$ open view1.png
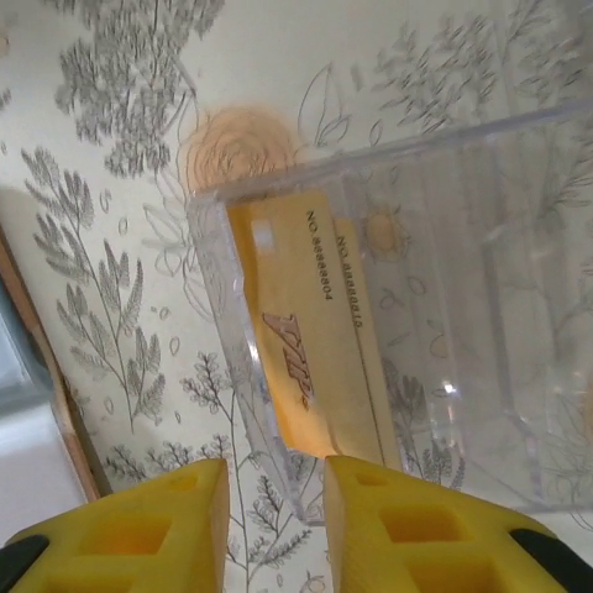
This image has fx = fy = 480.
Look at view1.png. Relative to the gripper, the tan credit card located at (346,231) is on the right.
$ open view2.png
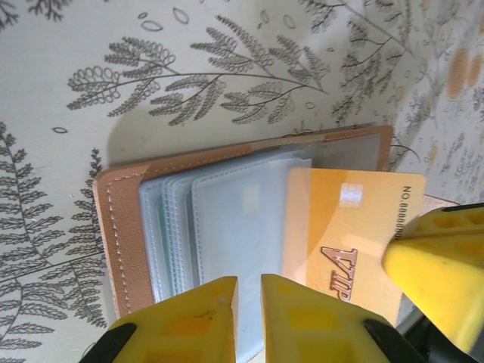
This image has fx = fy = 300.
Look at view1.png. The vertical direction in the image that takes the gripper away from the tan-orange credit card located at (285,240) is down.
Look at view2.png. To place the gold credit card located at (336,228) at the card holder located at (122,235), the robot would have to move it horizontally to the left in the image.
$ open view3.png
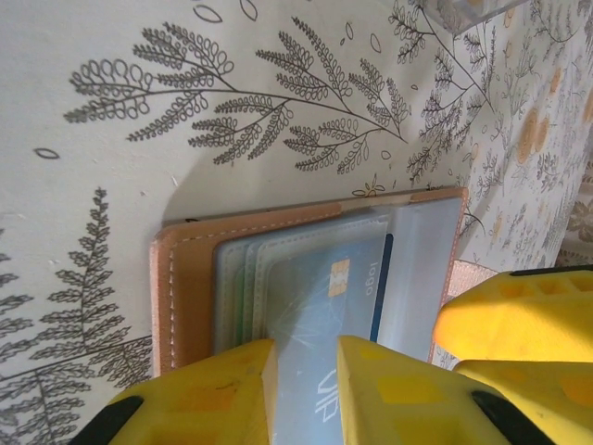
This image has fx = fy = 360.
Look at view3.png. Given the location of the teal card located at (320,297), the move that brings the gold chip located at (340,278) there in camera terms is 6mm left, 5mm down and 5mm back.
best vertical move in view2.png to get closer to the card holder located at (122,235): up
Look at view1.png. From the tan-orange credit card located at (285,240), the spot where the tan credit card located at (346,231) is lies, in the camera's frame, 15mm right, 0mm up and 16mm back.
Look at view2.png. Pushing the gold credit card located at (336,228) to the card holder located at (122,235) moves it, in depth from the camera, closer
